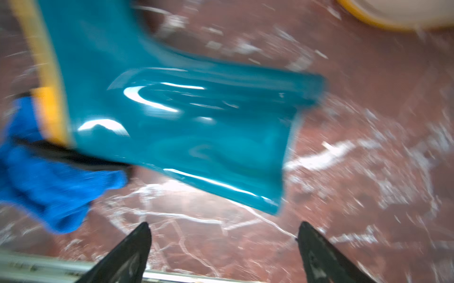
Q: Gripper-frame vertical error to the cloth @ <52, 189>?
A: 4.9 centimetres down
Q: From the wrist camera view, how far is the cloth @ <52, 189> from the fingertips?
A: 23.0 centimetres
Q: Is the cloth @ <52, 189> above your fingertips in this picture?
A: yes
